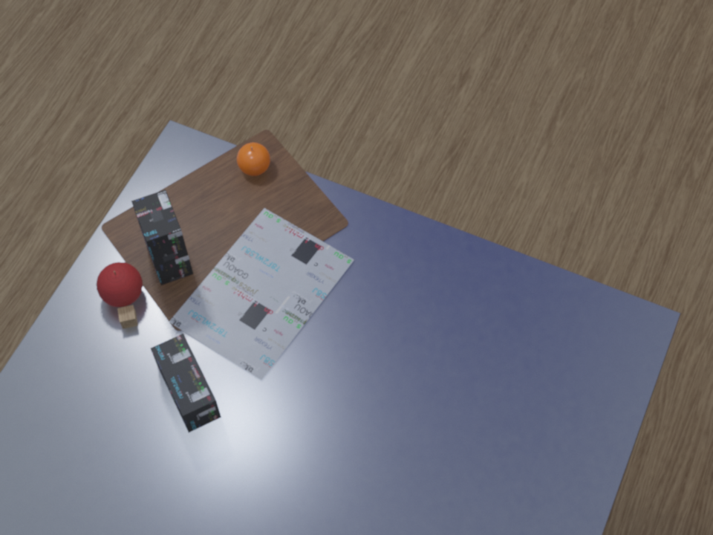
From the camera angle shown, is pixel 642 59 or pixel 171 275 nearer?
pixel 171 275

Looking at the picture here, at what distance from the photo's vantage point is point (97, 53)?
342.4 cm

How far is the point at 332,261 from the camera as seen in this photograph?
2099 millimetres

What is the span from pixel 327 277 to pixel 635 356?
57.8cm

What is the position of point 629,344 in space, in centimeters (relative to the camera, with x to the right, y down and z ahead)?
(49.3, 13.9, 201.2)

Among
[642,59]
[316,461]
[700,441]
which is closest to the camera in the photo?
[316,461]

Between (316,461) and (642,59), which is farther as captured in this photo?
(642,59)

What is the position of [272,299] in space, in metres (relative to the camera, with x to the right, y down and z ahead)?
(-0.156, 0.060, 2.060)

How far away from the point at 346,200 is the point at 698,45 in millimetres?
1736

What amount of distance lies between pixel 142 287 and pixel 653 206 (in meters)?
1.66

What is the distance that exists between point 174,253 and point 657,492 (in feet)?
4.61

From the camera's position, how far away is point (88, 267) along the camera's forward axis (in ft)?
6.89

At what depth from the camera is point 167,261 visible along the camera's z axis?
2.02 m

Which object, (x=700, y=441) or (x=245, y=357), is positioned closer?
(x=245, y=357)

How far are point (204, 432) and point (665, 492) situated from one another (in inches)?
51.70

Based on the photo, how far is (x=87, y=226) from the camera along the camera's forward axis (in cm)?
311.5

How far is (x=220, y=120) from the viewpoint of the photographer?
3.29 m

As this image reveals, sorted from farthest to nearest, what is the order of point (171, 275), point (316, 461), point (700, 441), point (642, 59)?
point (642, 59)
point (700, 441)
point (171, 275)
point (316, 461)

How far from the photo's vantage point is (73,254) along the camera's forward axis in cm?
307.0

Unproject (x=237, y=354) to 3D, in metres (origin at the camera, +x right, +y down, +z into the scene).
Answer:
(-0.215, 0.156, 2.006)

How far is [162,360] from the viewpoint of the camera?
6.301 feet

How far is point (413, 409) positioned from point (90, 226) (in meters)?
1.48

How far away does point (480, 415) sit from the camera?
6.385 feet
